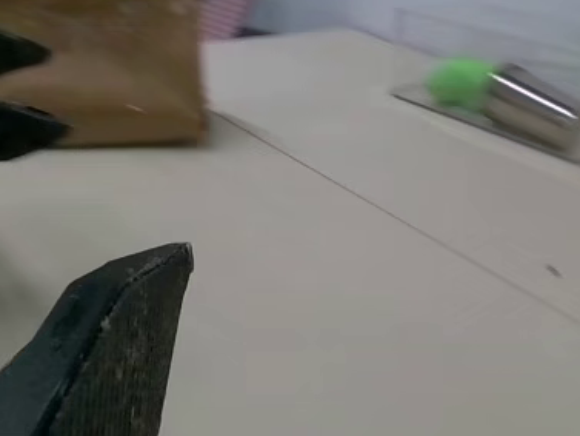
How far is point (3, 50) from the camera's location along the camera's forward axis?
1.016 feet

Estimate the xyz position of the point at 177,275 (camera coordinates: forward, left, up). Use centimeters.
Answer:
(9.8, 1.8, -0.9)

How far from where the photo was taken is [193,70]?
48.2cm

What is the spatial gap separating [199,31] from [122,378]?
0.441 metres

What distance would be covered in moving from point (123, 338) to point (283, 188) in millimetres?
366

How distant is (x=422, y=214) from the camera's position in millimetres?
414

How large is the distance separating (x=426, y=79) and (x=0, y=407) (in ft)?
1.996

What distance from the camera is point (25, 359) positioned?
0.223 ft

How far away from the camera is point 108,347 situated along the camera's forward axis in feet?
0.235

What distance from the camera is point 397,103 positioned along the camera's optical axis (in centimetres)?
62.2

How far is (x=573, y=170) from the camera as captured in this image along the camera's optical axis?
493 mm

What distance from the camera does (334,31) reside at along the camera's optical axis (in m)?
0.900

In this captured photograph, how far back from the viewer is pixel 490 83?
55.1 centimetres

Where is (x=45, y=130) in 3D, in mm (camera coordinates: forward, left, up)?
(282, 110, 40)

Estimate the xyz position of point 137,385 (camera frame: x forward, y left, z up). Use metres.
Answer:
(0.081, 0.020, -0.022)
